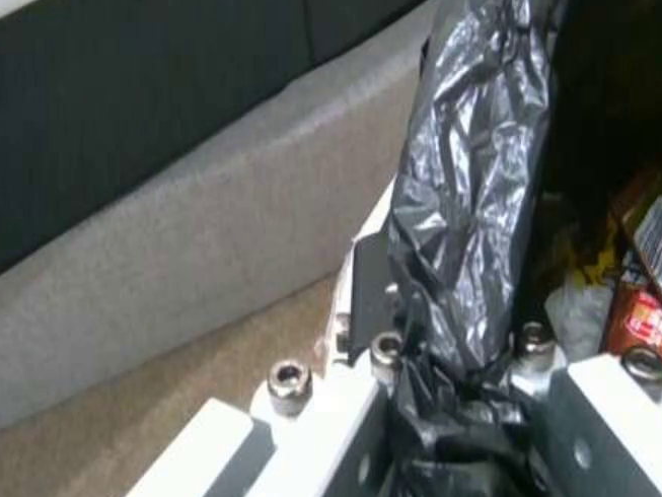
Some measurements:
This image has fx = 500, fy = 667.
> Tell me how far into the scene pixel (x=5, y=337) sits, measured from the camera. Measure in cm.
Approximately 42.1 centimeters.
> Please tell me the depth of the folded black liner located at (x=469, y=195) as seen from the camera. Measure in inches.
Roughly 4.3 inches.
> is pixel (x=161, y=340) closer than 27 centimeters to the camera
no
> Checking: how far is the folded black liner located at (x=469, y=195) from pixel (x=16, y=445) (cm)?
Approximately 53.9 centimeters.
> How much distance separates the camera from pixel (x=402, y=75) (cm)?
It's 44.4 centimeters away.
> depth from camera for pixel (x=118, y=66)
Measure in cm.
Roughly 31.0 centimeters.
